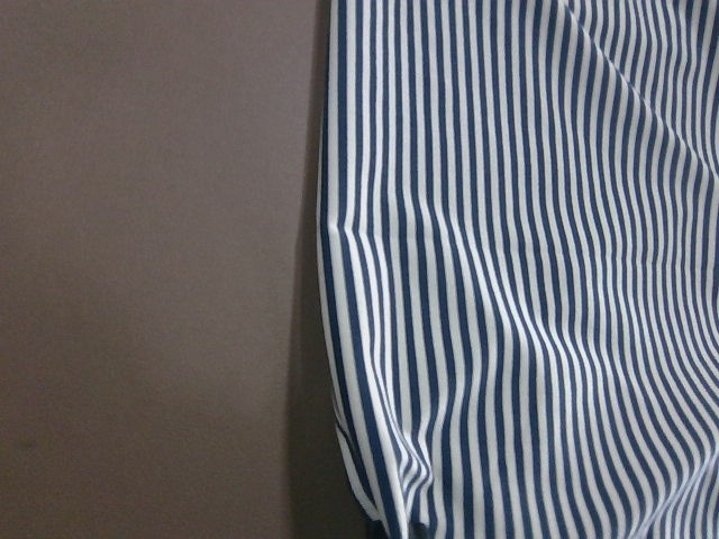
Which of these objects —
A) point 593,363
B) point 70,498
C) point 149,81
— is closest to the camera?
point 70,498

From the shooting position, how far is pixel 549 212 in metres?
0.22

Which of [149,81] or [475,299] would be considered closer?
[149,81]

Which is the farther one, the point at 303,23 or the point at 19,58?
the point at 303,23

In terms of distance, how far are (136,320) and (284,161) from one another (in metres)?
0.07

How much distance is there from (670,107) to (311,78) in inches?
7.17

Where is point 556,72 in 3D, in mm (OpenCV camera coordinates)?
(85, -87, 227)

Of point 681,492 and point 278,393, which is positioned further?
point 681,492

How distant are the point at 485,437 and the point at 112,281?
0.13m

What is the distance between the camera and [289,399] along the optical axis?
0.16 metres

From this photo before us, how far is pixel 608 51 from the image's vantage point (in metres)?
0.24

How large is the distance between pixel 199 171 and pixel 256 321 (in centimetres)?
5.0

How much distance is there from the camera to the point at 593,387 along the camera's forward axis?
20.7 centimetres

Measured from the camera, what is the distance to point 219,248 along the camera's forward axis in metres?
0.16

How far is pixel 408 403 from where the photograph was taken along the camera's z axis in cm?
17.4

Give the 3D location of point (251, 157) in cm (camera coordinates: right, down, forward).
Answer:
(-3.5, -3.7, 16.8)

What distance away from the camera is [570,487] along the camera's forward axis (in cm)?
19.5

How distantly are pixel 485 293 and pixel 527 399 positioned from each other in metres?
0.04

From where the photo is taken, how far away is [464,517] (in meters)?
0.17

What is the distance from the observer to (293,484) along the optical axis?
0.513 ft

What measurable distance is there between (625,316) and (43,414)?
214 mm

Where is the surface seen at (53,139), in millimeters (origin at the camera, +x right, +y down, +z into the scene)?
(-87, -38, 147)

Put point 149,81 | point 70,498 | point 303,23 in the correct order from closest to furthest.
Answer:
point 70,498 → point 149,81 → point 303,23
